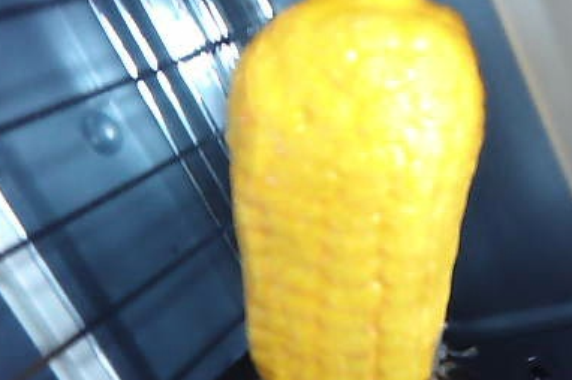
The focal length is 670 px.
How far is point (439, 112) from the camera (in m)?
0.089
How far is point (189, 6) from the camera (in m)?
0.294
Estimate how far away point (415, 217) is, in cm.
9.4
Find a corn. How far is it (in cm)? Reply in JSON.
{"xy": [355, 130], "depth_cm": 8.7}
